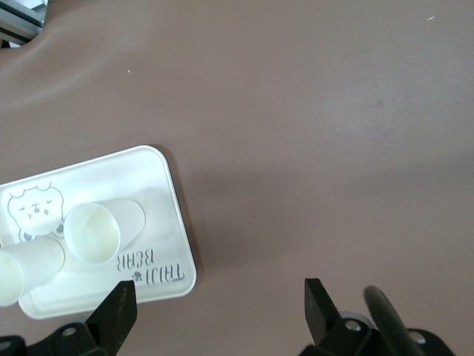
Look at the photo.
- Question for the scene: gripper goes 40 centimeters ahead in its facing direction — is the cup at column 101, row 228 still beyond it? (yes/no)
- no
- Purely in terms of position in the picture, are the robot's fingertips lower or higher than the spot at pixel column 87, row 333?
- The robot's fingertips are higher in the picture.
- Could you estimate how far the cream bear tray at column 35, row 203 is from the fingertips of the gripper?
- It's 42.1 centimeters.
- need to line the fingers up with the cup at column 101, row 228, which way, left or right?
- Left!
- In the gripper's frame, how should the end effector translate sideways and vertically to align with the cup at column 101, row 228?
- Move 17.7 centimeters left and 3.4 centimeters down.
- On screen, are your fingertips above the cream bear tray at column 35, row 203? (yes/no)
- No.
